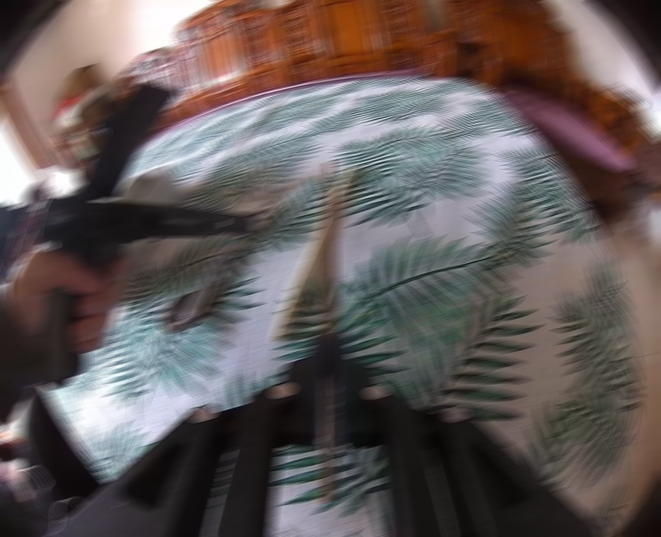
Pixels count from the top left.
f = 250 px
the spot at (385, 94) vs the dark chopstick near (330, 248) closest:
dark chopstick near (330, 248)
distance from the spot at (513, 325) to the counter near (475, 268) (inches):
2.0
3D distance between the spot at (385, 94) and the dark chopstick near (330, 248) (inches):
17.1
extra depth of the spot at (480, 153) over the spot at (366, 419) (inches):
6.6
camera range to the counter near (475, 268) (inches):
6.5
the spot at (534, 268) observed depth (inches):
6.0
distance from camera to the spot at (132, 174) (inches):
19.8
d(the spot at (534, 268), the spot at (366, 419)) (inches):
7.1
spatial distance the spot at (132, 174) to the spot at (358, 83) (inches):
24.9
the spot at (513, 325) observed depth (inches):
5.4
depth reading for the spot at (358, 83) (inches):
18.0
